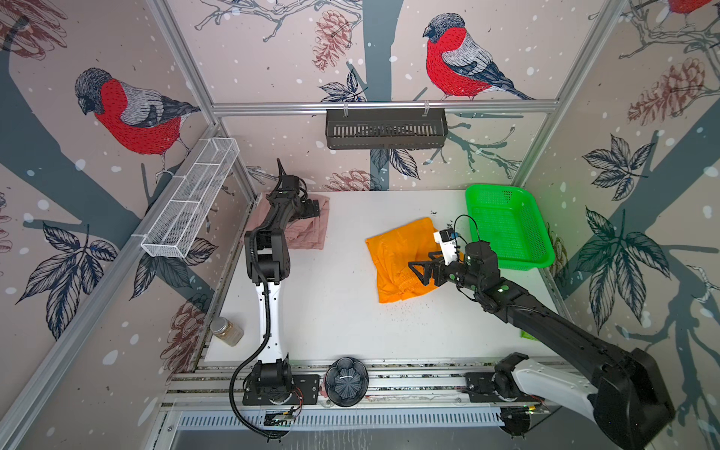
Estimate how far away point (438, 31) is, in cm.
80.6
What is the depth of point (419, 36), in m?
0.814
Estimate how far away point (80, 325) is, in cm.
50.3
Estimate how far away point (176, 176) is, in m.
0.776
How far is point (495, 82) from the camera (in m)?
0.910
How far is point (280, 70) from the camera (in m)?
0.885
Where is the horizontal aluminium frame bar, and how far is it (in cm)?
(220, 107), 92.9 cm
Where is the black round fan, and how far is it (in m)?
(347, 378), 0.752 m
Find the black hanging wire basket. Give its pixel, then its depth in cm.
(354, 131), 107.6 cm
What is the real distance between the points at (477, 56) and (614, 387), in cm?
87.9
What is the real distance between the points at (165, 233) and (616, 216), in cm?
118.3
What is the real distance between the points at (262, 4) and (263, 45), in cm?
10.1
